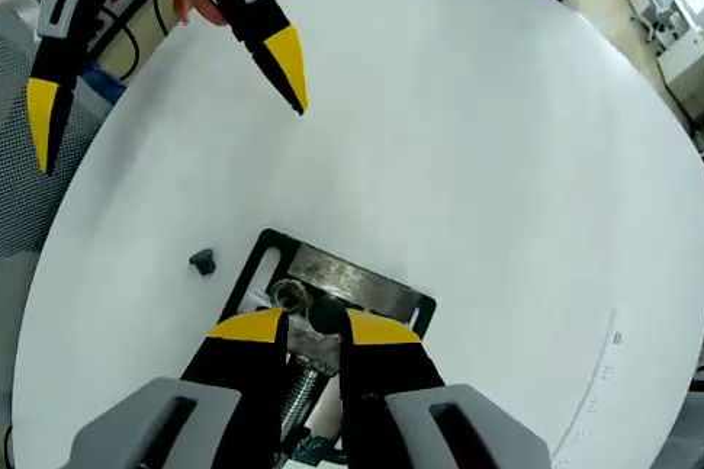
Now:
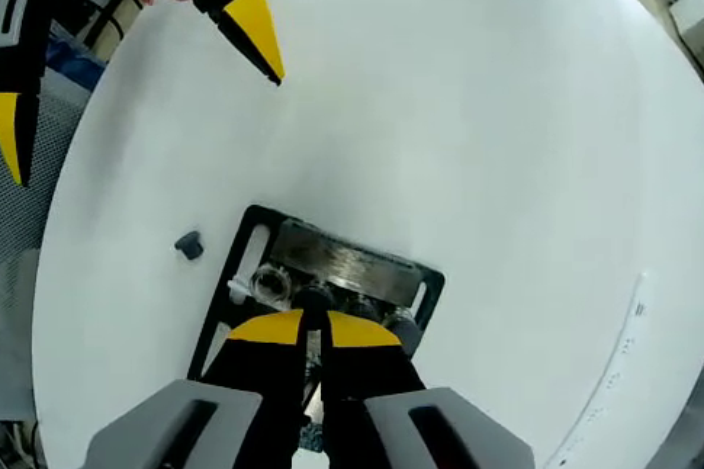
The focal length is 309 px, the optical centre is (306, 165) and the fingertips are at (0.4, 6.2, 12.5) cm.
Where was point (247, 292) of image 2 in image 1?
[263, 303]
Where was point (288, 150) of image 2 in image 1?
[301, 179]
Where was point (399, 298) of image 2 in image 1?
[401, 314]
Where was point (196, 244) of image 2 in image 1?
[210, 261]
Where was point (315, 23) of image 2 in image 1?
[331, 62]
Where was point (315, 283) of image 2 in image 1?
[327, 298]
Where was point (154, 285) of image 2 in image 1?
[160, 295]
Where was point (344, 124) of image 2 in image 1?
[353, 157]
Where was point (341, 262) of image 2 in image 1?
[351, 280]
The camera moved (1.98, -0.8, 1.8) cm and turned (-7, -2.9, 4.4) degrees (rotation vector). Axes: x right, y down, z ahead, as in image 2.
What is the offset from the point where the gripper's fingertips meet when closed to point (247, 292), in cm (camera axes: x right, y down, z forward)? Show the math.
Same point in image 1: (263, 303)
Lens distortion: small
With the camera's turn undone = (263, 303) rotated by (7, 2.9, -4.4) degrees = (289, 261)
Disparity in x = 289 − 247 = 42 px
Pixels from centre = 289 − 306 = -17 px
Depth = (focal length × move right − pixels from centre × move ahead) / disparity = (309 × 1.98 − (-17) × 1.8) / 42 = (611.82 − (-30.6)) / 42 = 642.42 / 42 = 15.3 cm
Right of the camera ≈ -3.2 cm
Down from the camera ≈ 6.8 cm
From the fingertips = (right, down, depth) − fingertips = (-3.2, 6.8, 15.3) − (0.4, 6.2, 12.5) = (-3.6, 0.6, 2.8) cm
Between the fingers? no
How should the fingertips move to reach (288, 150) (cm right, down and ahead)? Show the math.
Same point in image 1: (301, 179)
Lens distortion: small
With the camera's turn undone = (301, 179) rotated by (7, 2.9, -4.4) degrees = (316, 141)
Disparity in x = 316 − 288 = 28 px
Pixels from centre = 316 − 306 = 10 px
Depth = (focal length × move right − pixels from centre × move ahead) / disparity = (309 × 1.98 − 10 × 1.8) / 28 = (611.82 − 18) / 28 = 593.82 / 28 = 21.2 cm
Right of the camera = (x − centre x) × depth / focal length = (288 − 306) × 21.2 / 309 = -1.2 cm
Down from the camera = (y − centre y) × depth / focal length = (150 − 165) × 21.2 / 309 = -1.0 cm
From the fingertips = (right, down, depth) − fingertips = (-1.2, -1.0, 21.2) − (0.4, 6.2, 12.5) = (-1.6, -7.2, 8.7) cm
Between the fingers? no
